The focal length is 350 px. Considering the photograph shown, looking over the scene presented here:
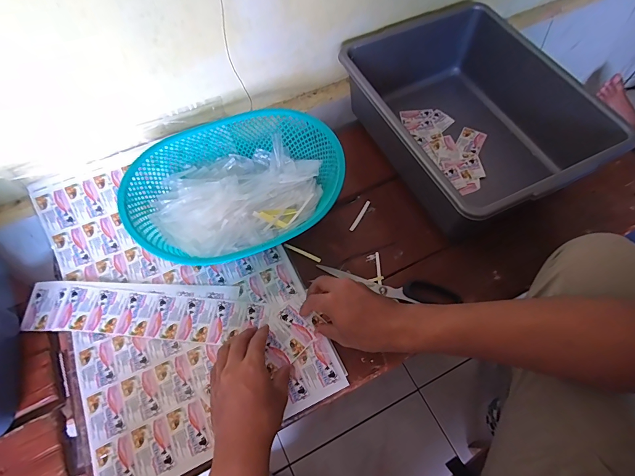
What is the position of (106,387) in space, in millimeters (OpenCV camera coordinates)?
(-281, 201, 463)

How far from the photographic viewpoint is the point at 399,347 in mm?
379

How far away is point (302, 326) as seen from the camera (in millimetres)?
490

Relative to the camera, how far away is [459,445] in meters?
0.647

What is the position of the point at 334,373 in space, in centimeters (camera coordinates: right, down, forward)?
(2.3, 18.5, 45.7)

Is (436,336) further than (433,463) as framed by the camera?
No

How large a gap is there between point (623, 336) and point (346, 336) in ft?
0.865

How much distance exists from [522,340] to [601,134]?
16.02 inches

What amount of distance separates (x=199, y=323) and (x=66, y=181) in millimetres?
328

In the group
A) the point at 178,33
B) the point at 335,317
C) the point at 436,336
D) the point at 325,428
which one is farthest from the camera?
the point at 325,428

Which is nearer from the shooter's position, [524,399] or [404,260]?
[524,399]

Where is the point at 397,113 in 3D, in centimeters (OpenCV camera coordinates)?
(16.0, -24.4, 69.4)

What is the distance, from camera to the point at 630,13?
2.953ft

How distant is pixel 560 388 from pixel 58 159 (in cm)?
76.7

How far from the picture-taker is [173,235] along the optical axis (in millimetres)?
498

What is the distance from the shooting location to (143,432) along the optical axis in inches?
17.04

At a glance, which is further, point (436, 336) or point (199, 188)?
point (199, 188)

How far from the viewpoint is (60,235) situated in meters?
0.567

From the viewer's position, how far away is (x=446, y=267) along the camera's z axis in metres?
0.543

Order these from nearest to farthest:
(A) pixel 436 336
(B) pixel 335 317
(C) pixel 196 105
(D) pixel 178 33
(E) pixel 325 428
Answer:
(A) pixel 436 336 < (B) pixel 335 317 < (D) pixel 178 33 < (C) pixel 196 105 < (E) pixel 325 428

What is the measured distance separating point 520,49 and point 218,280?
62.8 cm

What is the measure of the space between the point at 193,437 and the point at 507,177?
0.689 meters

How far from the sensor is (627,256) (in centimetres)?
35.4
